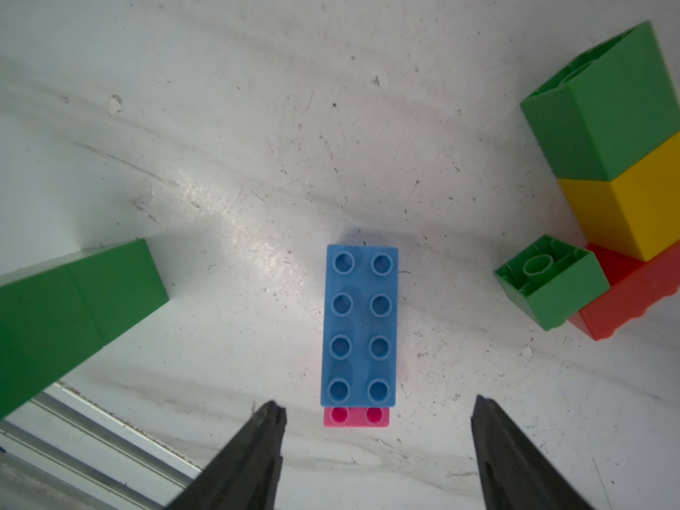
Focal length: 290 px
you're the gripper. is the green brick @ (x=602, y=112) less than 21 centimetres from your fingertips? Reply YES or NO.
YES.

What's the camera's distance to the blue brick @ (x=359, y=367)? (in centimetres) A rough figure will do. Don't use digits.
Twelve centimetres.

